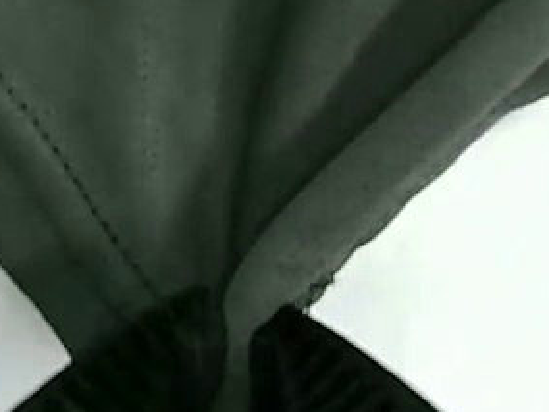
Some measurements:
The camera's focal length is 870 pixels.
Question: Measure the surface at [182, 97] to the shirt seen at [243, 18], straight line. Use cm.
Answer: 1.5 centimetres

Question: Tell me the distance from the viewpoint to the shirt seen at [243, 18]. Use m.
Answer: 0.128 metres

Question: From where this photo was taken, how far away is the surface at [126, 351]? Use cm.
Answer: 11.3 centimetres

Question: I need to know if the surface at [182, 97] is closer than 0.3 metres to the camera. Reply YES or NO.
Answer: YES

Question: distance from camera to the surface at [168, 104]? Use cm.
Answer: 13.1 centimetres

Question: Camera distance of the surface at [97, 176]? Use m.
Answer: 0.134 metres

